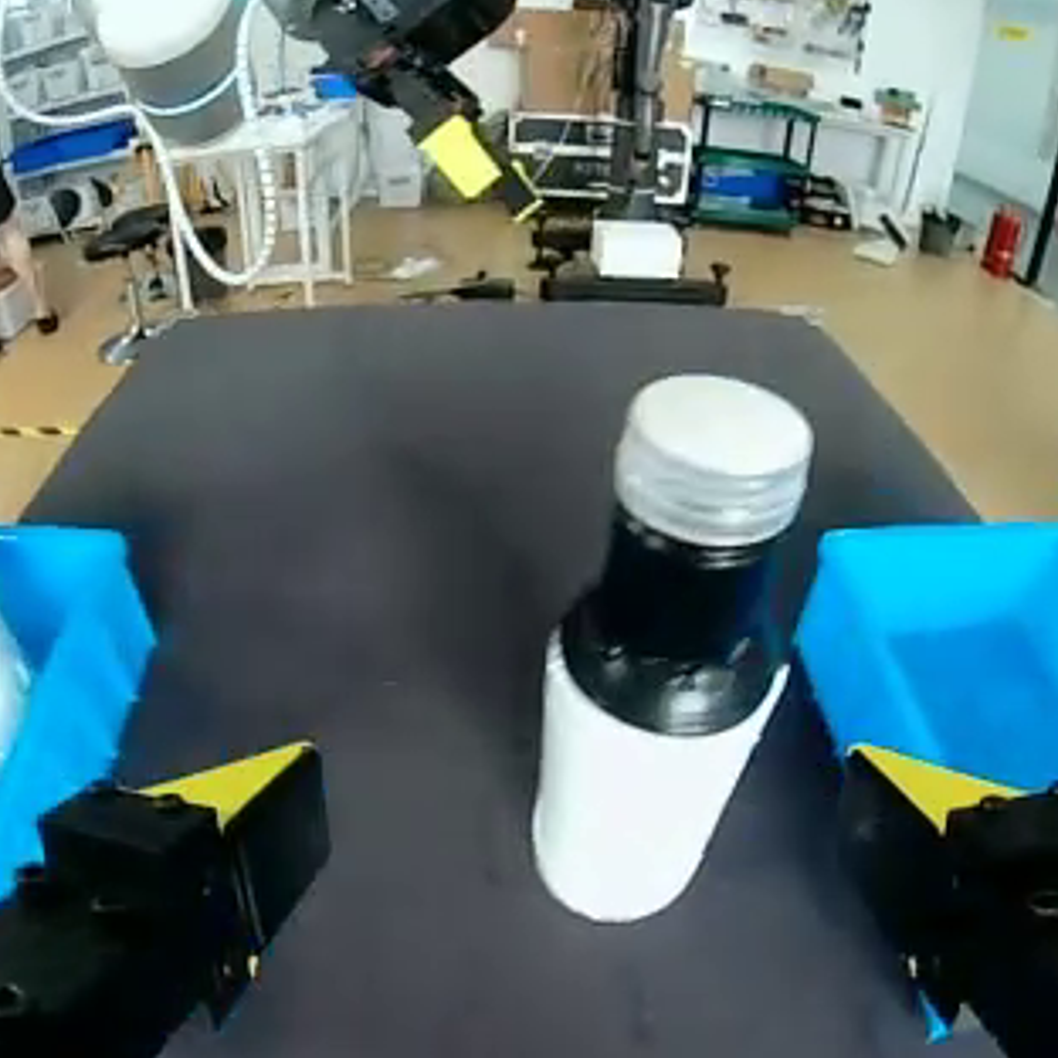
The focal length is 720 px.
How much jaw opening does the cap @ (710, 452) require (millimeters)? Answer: approx. 39 millimeters
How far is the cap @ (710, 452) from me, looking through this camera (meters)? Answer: approx. 0.141 meters
